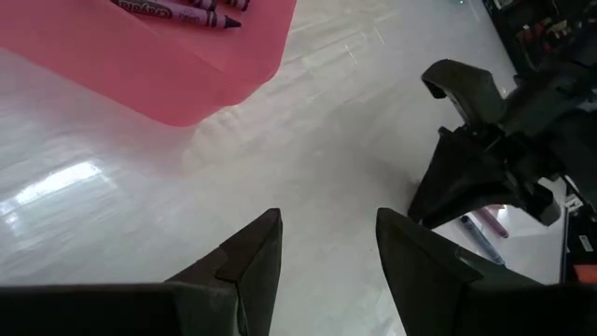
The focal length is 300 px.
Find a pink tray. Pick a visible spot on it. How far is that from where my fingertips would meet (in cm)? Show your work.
Where the fingertips would meet: at (329, 224), depth ≈ 11.0 cm
Pink tray: at (140, 64), depth ≈ 11.8 cm
Ahead = object depth − fingertip depth = 11.8 − 11.0 = 0.8 cm
Right of the fingertips ≈ -7.4 cm
Down from the fingertips ≈ -6.1 cm
Straight-line distance = √(ahead² + right² + down²) = √(0.8² + (-7.4)² + (-6.1)²) = 9.6 cm
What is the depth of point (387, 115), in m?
0.297
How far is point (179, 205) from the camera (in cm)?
15.2
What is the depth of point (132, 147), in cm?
14.7
